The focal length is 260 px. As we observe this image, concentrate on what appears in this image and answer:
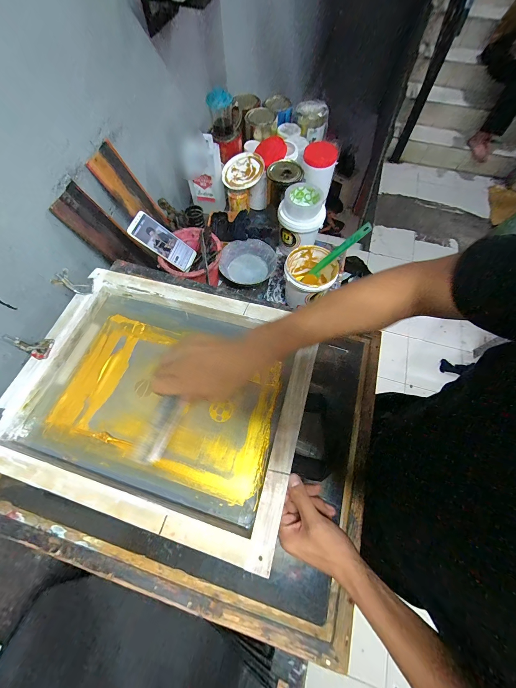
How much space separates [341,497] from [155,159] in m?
0.939

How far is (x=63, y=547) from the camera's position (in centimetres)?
36.6

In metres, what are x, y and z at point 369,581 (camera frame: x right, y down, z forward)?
(0.131, 0.279, 0.304)

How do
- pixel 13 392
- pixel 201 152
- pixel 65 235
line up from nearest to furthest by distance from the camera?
pixel 13 392
pixel 65 235
pixel 201 152

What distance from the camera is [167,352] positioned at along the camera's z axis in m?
0.345

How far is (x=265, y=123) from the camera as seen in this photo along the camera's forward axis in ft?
2.841

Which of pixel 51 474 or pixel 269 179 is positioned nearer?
pixel 51 474

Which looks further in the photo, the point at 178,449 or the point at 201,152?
the point at 201,152

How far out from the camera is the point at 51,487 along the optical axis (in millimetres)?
349

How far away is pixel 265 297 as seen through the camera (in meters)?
0.730

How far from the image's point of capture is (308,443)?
51.4 centimetres

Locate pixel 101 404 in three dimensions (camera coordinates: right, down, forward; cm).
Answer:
(-26.3, 10.1, 43.5)

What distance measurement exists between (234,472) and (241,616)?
6.90 inches

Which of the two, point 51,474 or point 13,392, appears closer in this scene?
point 51,474

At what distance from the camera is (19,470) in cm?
35.6

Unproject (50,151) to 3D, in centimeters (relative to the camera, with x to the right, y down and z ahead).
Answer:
(-40.6, -37.7, 50.8)

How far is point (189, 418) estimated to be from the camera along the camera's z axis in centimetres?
41.6

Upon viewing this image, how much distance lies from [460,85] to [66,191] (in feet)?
8.900

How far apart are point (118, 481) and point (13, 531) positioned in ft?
0.522

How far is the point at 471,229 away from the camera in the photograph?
1.838 metres

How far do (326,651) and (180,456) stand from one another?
30.8 cm

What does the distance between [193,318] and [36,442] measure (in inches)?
12.47

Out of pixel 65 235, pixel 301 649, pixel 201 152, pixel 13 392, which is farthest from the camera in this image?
pixel 201 152
